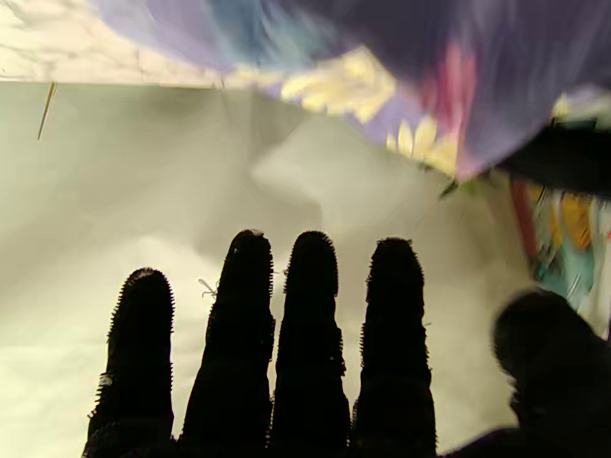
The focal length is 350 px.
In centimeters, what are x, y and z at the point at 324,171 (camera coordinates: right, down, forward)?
(4.5, -14.1, 85.7)

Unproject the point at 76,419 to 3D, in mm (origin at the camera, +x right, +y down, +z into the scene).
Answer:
(-403, 336, 591)

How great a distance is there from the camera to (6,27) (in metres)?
0.30

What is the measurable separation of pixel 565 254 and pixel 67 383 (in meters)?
1.34

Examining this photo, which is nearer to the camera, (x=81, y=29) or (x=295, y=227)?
(x=81, y=29)

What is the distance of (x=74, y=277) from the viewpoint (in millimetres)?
544

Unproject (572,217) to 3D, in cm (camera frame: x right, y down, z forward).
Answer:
(85.7, -3.7, 113.8)

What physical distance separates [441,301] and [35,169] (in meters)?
0.93

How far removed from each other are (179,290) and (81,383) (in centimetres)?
22.4

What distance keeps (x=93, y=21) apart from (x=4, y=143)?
327mm

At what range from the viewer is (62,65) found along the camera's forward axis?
0.40 m

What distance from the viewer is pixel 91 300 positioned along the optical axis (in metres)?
0.57

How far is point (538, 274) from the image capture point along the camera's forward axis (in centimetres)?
104.1

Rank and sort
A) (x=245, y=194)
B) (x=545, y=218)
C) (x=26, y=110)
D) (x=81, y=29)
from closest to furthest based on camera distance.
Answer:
(x=81, y=29), (x=26, y=110), (x=245, y=194), (x=545, y=218)

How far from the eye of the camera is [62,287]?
0.54m

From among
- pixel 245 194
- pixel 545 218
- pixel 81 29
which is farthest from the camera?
pixel 545 218

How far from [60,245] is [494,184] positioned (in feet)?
3.47

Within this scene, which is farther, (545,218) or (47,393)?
(545,218)

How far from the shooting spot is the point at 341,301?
86.0 centimetres

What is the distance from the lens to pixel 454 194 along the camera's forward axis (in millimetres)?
986

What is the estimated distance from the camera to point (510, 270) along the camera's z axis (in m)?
1.00

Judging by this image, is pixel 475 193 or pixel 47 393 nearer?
pixel 47 393

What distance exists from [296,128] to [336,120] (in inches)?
4.09
